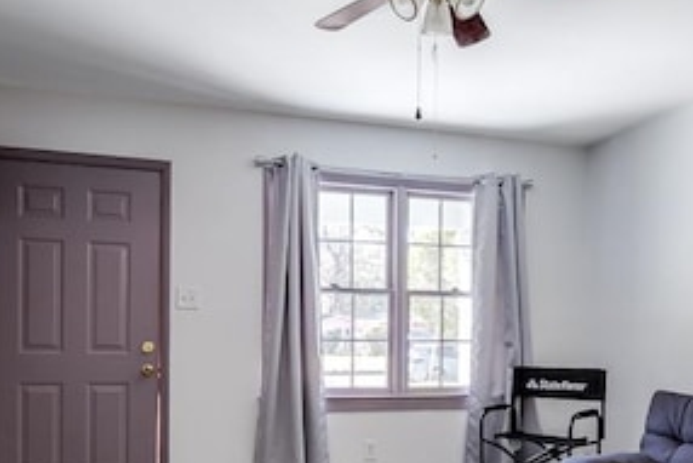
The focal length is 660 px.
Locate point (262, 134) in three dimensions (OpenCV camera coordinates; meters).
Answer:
(-0.54, -0.59, 4.46)

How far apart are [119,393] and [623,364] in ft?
11.1

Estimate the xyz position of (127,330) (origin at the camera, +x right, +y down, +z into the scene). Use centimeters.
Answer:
(-134, 63, 404)

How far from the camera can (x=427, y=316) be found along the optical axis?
4.66 m

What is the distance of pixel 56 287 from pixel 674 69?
12.2ft

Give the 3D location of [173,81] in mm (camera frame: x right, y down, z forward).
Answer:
(-976, -816, 3954)

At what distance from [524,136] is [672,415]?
2.25 m

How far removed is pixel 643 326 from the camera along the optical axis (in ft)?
14.2

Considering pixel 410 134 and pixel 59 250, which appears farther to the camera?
pixel 410 134

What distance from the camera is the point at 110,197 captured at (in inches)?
164

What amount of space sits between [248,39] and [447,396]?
8.66 feet

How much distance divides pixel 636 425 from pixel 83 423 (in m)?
3.59

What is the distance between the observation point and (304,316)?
13.7ft

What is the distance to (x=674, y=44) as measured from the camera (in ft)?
11.1

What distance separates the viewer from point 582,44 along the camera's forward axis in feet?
11.1

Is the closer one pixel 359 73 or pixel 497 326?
pixel 359 73

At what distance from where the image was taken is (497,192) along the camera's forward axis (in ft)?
15.6

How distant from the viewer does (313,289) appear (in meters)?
4.23

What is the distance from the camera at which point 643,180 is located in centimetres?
448

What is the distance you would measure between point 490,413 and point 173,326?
226 centimetres

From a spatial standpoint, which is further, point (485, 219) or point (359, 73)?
point (485, 219)
